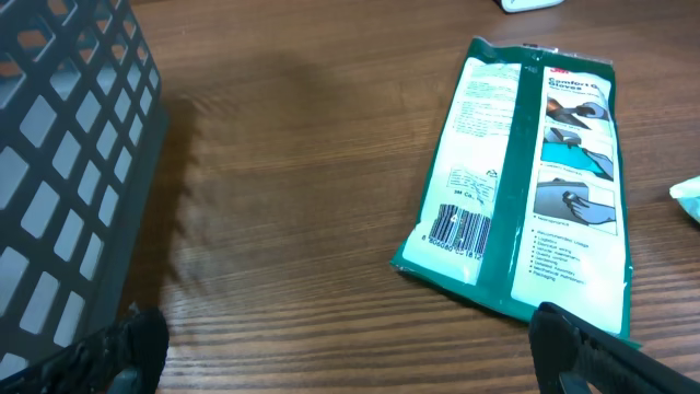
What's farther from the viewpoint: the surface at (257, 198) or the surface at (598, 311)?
The farther one is the surface at (257, 198).
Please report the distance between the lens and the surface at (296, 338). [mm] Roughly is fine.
Close to 218 millimeters.
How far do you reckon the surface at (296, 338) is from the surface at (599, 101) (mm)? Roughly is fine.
roughly 310 millimeters
